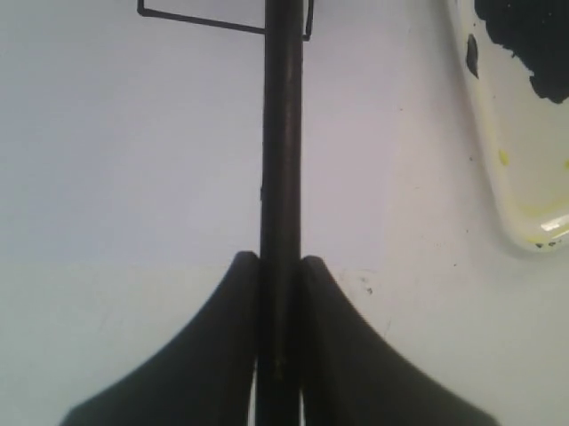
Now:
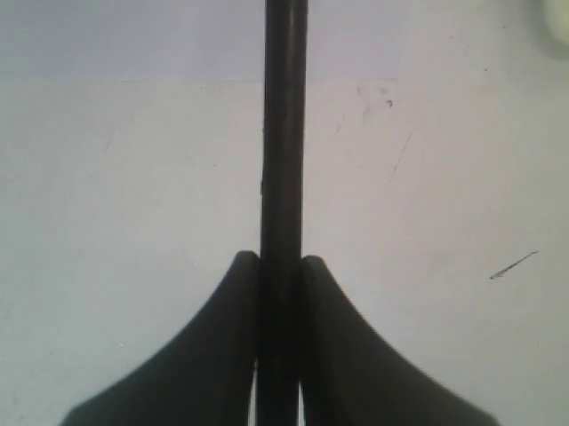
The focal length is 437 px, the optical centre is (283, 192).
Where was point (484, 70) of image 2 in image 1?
[454, 265]
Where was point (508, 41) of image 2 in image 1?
[473, 242]
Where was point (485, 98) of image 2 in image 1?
[456, 290]
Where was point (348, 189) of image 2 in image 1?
hidden
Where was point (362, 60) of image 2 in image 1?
[344, 253]
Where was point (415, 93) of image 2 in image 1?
[393, 283]
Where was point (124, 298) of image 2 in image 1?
out of view
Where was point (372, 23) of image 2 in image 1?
[354, 223]
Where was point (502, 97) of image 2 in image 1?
[472, 289]
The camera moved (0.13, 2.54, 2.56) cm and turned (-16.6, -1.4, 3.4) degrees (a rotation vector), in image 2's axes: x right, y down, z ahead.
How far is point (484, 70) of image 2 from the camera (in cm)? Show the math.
Same point in image 1: (454, 265)
Lens distortion: small
With the camera's turn undone = (454, 265) rotated by (16.6, 1.4, -3.4) degrees = (466, 127)
Shift in y = 127 - 70 = 57 px
Pixels from centre = 127 - 192 = -65 px
Depth = (focal length * move down - pixels from centre * move ahead) / shift = (437 * 2.54 - (-65) * 2.56) / 57 = (1109.98 - (-166.4)) / 57 = 1276.38 / 57 = 22.4 cm
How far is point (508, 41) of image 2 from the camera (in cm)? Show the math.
Same point in image 1: (473, 242)
Lens distortion: small
With the camera's turn undone = (473, 242) rotated by (16.6, 1.4, -3.4) degrees = (487, 102)
Shift in y = 102 - 41 = 61 px
Pixels from centre = 102 - 192 = -90 px
Depth = (focal length * move down - pixels from centre * move ahead) / shift = (437 * 2.54 - (-90) * 2.56) / 61 = (1109.98 - (-230.4)) / 61 = 1340.38 / 61 = 22.0 cm
